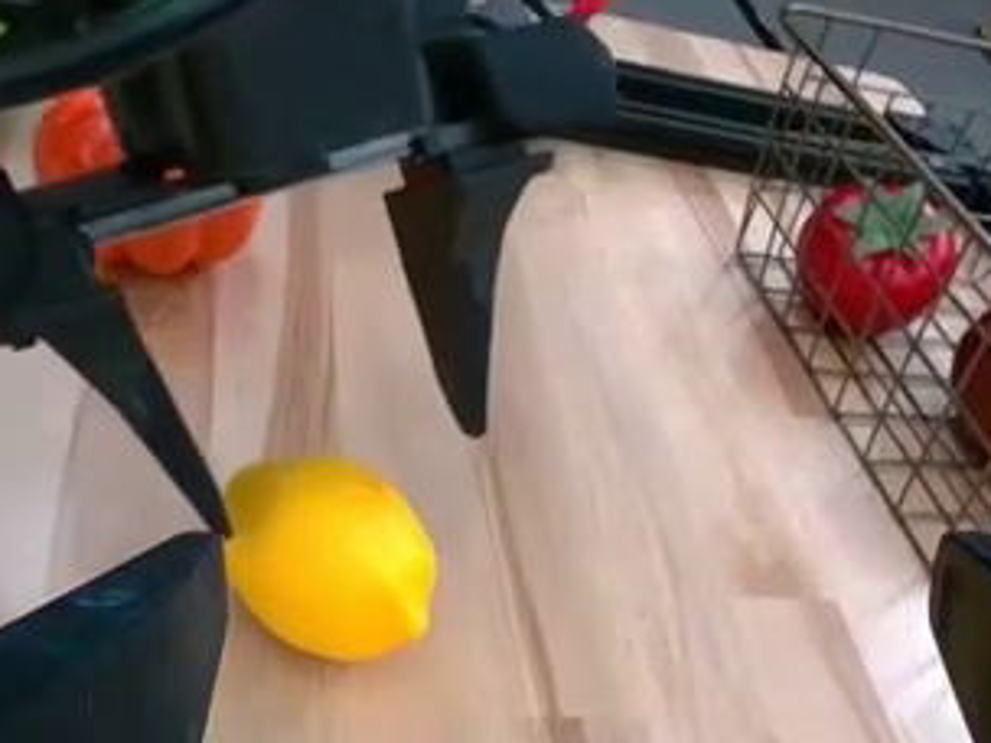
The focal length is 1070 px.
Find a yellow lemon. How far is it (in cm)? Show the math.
Location: (334, 568)
Endpoints: (330, 461), (330, 659)
Size in the image = 659 - 461 = 198 px
True size: about 5.4 cm
Depth = focal length * true size / size in the image = 1070 * 5.4 / 198 = 29.2 cm
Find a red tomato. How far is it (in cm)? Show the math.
Location: (878, 252)
Endpoints: (825, 196), (919, 313)
Size in the image = sqrt((919 - 825)^2 + (313 - 196)^2) = 150 px
True size: about 6.8 cm
Depth = focal length * true size / size in the image = 1070 * 6.8 / 150 = 48.5 cm
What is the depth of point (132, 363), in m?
0.245
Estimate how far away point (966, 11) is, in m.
3.851
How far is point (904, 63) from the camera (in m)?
3.263
